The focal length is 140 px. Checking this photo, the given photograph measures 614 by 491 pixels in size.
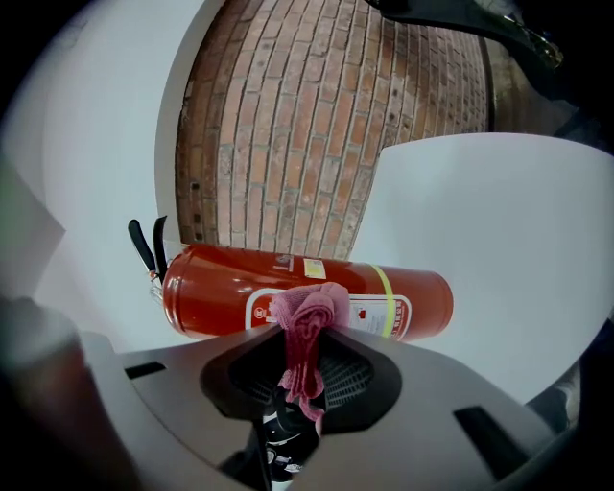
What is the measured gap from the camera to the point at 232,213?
1.608 feet

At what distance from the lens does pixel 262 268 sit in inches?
5.81

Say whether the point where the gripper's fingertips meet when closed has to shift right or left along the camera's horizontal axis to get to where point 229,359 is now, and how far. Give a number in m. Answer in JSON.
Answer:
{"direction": "left", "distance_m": 0.025}

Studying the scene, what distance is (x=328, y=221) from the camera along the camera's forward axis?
1.712 feet

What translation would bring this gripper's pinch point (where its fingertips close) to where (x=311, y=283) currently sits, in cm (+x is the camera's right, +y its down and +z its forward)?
(1.6, -2.3, 3.9)

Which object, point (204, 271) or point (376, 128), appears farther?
point (376, 128)

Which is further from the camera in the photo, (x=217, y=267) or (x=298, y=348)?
(x=217, y=267)

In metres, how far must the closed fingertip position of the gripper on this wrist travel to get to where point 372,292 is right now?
0.10

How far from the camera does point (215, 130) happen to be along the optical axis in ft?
1.15

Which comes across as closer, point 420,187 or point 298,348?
point 298,348

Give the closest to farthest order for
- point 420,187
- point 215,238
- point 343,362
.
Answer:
point 343,362 < point 420,187 < point 215,238

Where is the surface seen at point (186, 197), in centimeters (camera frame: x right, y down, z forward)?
(-43.7, -21.4, 44.3)

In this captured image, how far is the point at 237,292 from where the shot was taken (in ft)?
0.42

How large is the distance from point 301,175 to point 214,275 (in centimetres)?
42.7

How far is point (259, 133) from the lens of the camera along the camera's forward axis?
0.37 meters

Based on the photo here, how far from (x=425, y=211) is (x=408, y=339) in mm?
253

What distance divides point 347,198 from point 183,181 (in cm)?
60.5

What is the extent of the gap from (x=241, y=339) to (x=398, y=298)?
0.17 metres

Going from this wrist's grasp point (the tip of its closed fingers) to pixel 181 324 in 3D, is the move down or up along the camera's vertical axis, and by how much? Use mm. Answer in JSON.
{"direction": "down", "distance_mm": 23}

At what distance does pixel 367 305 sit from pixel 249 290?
0.404 ft

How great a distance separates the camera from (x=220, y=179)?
1.416 ft

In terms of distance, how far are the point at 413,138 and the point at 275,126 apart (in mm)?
495

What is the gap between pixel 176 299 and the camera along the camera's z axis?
117 millimetres

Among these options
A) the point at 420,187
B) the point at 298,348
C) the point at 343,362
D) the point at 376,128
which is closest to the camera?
the point at 343,362

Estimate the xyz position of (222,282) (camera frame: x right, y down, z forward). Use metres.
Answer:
(-0.079, 0.028, 0.131)

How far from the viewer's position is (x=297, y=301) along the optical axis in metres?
0.10

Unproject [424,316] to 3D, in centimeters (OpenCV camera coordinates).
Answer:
(16.7, 8.7, 15.5)
